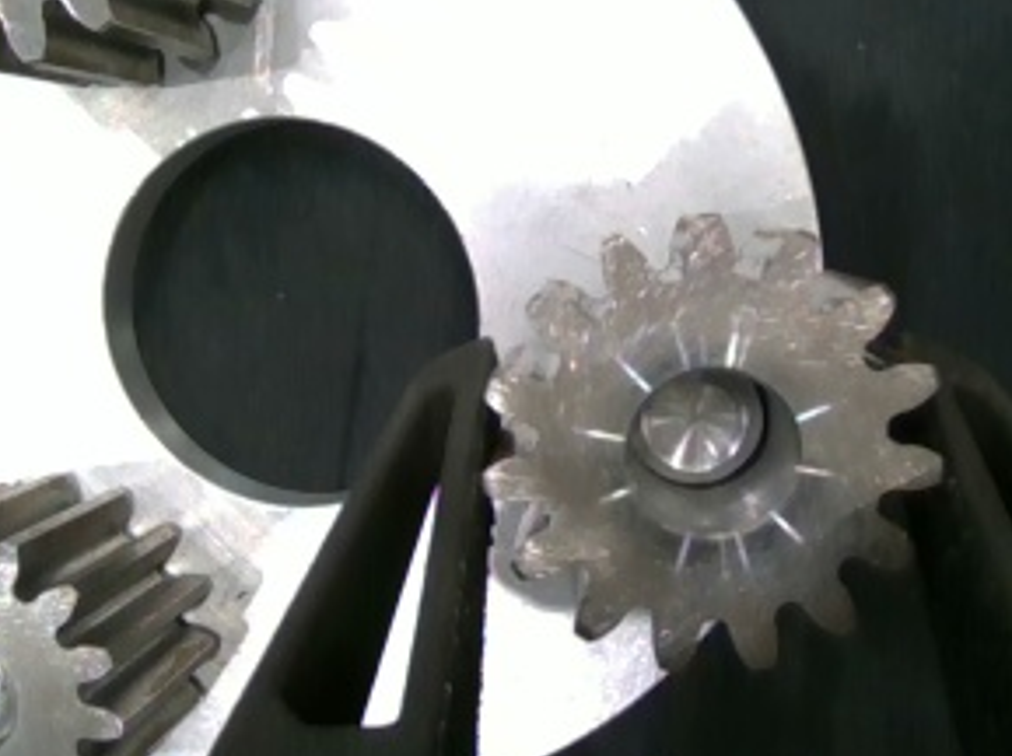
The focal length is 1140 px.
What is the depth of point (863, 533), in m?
0.10
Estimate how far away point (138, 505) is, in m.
0.15
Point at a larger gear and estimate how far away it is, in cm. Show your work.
Position in the image: (698, 404)
Edge pixels: (705, 218), (719, 620)
Span in pixels = sqrt((719 - 705)**2 + (620 - 218)**2) = 402 px
Actual span ~ 3.6 cm
Depth = focal length * actual span / span in pixels = 1140 * 3.6 / 402 = 10.2 cm
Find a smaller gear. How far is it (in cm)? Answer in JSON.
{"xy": [5, 649], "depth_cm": 13.0}
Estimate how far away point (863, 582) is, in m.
0.15
